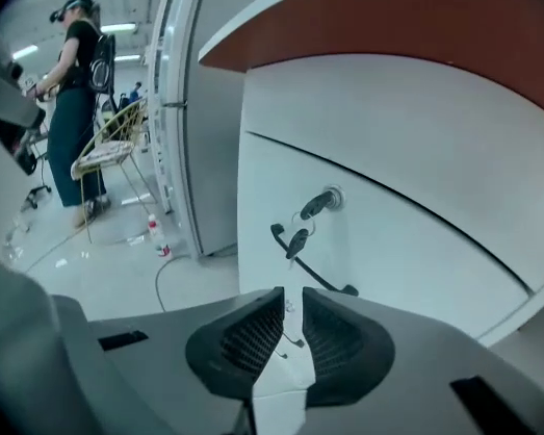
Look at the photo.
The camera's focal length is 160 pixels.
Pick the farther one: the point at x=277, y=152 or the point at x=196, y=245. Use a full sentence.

Between the point at x=277, y=152 and the point at x=196, y=245, the more distant from the lens is the point at x=196, y=245.

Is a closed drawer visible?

yes

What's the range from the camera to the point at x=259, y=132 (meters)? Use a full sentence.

The distance between the camera and the point at x=259, y=132 comes out to 0.160 m.

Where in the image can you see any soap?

The camera can't see the soap from here.

